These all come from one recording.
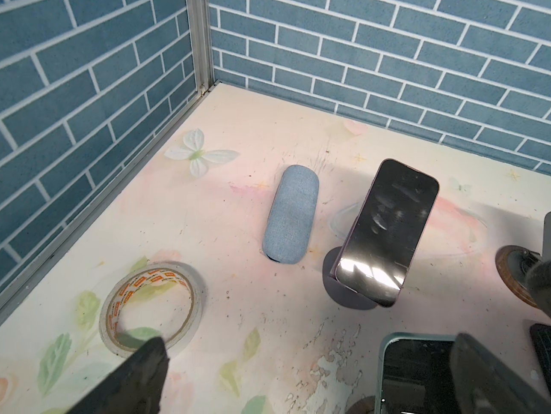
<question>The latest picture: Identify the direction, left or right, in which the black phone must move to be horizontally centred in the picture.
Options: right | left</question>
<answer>left</answer>
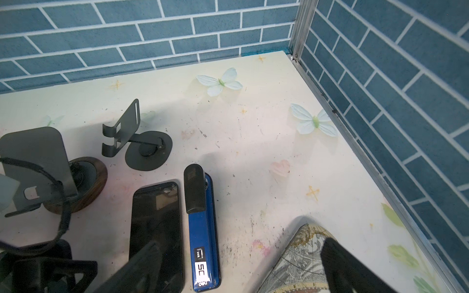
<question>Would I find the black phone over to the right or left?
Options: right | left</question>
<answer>left</answer>
